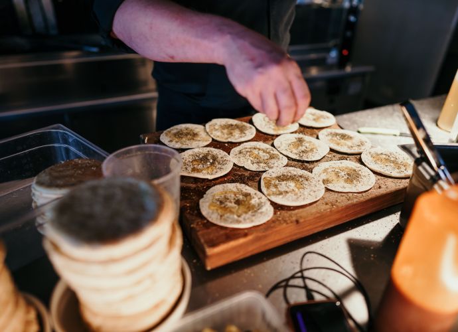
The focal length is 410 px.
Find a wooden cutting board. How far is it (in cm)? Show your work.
Position in the image: (283, 216)
Opposite edges: (182, 218), (405, 190)
Size in pixels = √((405 − 182)² + (218 − 190)²) = 225 px
Physical size ≈ 35.9 cm
Depth = focal length × physical size / size in pixels = 410 × 35.9 / 225 = 65.4 cm
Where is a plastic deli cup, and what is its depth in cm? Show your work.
Position in the image: (148, 166)
Opposite edges: (108, 156), (179, 176)
Size in pixels = √((179 − 108)² + (176 − 156)²) = 74 px
Physical size ≈ 10.6 cm
Depth = focal length × physical size / size in pixels = 410 × 10.6 / 74 = 58.7 cm
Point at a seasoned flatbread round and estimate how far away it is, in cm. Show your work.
Position in the image: (235, 206)
Opposite edges: (199, 202), (273, 210)
Size in pixels = √((273 − 199)² + (210 − 202)²) = 74 px
Physical size ≈ 12.0 cm
Depth = focal length × physical size / size in pixels = 410 × 12.0 / 74 = 66.5 cm
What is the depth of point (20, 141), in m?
0.695
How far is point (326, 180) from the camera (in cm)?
75.4
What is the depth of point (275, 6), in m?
0.928
